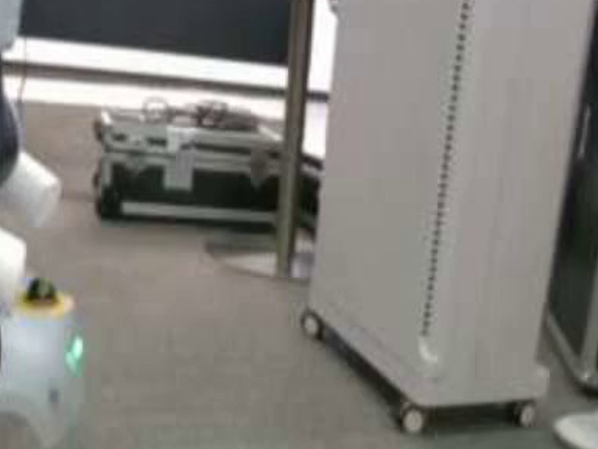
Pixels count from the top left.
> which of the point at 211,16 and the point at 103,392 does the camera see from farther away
the point at 211,16
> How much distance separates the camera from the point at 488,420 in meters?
1.62 m
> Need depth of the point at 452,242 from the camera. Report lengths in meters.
1.46 m
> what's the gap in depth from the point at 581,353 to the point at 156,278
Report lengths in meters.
0.37 m
